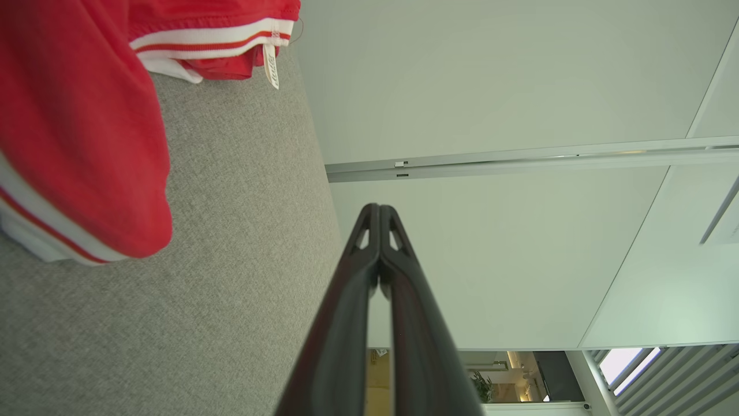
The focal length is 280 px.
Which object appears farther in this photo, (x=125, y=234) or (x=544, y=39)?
(x=544, y=39)

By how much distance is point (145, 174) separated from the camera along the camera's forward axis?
0.316 feet

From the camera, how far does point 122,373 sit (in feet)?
0.39

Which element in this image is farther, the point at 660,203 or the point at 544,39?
the point at 660,203

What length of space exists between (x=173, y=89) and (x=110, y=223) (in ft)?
0.31

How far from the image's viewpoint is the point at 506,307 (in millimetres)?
996

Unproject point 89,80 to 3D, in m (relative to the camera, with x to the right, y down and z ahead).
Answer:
(-0.073, -0.031, 0.069)

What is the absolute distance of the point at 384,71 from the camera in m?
0.59

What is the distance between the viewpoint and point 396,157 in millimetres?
744

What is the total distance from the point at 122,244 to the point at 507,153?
2.427ft

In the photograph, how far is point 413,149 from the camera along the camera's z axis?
723 millimetres

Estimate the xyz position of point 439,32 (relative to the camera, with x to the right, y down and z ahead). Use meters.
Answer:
(0.132, -0.320, 0.533)

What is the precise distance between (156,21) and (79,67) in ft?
0.18

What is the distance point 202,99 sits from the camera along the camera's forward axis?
171 millimetres

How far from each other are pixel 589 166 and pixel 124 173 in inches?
33.78

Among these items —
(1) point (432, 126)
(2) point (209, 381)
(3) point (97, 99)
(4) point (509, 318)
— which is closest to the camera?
(3) point (97, 99)

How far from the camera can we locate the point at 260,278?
0.22m

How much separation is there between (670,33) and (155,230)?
2.652 ft

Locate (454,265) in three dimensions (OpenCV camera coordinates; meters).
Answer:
(0.273, 0.215, 0.914)

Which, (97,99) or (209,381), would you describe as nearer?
(97,99)

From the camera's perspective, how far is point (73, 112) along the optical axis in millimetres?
68

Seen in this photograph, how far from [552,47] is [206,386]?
0.71 meters

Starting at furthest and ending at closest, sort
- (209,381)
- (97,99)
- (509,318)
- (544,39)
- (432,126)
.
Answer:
(509,318)
(432,126)
(544,39)
(209,381)
(97,99)
